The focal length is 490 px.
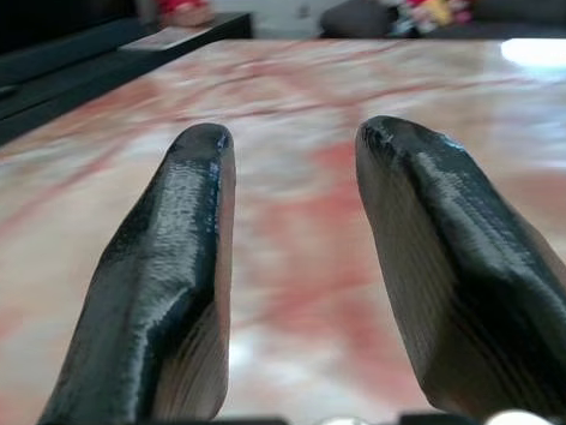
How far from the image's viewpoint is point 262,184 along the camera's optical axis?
38.9 cm

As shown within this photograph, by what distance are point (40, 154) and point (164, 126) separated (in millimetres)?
131

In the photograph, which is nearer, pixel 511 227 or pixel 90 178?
pixel 511 227

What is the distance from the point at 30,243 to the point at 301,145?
0.784 ft

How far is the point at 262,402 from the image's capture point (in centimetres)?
22.1

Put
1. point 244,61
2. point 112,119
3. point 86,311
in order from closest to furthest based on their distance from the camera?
1. point 86,311
2. point 112,119
3. point 244,61

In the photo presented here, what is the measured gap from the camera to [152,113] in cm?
56.1

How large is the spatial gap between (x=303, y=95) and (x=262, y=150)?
151 mm

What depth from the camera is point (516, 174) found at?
374 mm

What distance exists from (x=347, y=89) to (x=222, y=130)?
0.506 meters

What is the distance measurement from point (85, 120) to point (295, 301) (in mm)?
407

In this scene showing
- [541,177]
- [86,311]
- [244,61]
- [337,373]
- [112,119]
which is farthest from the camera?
[244,61]

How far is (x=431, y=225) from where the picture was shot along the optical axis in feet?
0.214

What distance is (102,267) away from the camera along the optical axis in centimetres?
6.2

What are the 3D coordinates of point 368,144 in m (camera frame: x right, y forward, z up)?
(0.016, 0.090, 0.013)

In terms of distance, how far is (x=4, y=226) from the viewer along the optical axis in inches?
14.53

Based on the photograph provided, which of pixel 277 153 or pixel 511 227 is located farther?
pixel 277 153

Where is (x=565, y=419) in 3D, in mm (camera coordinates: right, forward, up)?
(33, 61, -24)

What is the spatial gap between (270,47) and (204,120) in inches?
13.26

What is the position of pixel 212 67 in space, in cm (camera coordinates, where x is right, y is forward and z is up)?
(-10.8, 72.3, 22.0)

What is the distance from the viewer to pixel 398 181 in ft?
0.245

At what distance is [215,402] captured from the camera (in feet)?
0.244

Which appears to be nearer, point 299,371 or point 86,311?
point 86,311
